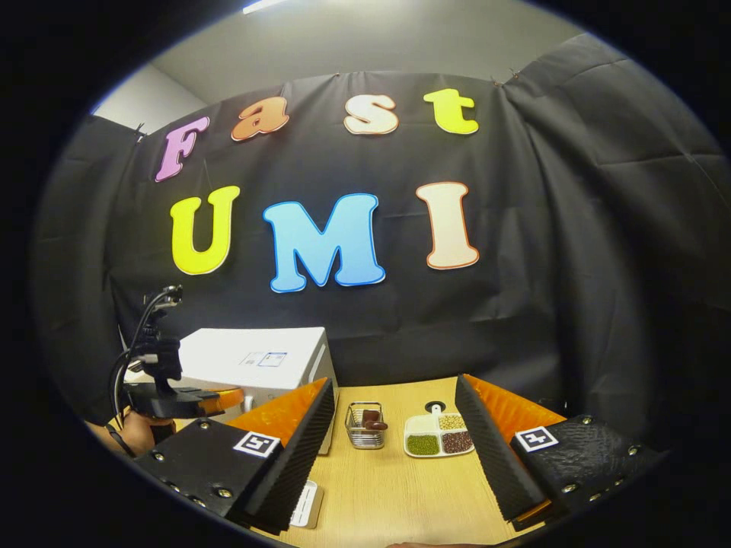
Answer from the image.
(1) What's the straight distance from the spot at pixel [438, 353] over to the divided dish seen at [439, 438]? No need to be exact.
Solution: About 0.33 metres.
(2) Given the spot at pixel [253, 232] and the divided dish seen at [439, 438], return the one closer to the camera.
Solution: The divided dish seen at [439, 438].
(3) i need the depth for the spot at pixel [244, 383]
No need to be exact.
Solution: About 0.34 metres.
(4) Which object, the spot at pixel [265, 286] or the spot at pixel [276, 377], has more distance to the camera?
Solution: The spot at pixel [265, 286].
(5) Is the distance from the camera to the spot at pixel [305, 324] greater than the distance to the spot at pixel [413, 462]? Answer yes or no.
Solution: Yes.
(6) Estimate depth: the spot at pixel [438, 353]. No need to be exact.
Solution: About 0.69 metres.
